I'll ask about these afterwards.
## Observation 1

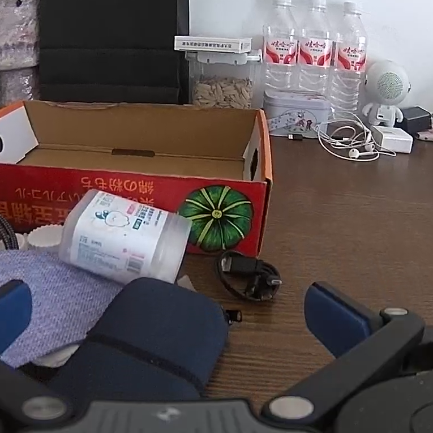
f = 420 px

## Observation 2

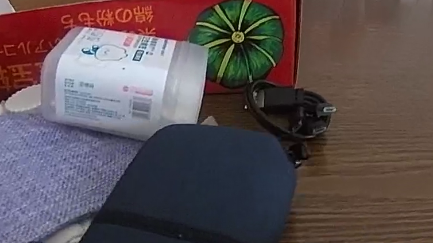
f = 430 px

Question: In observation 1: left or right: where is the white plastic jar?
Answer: Left.

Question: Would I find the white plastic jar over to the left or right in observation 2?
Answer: Left.

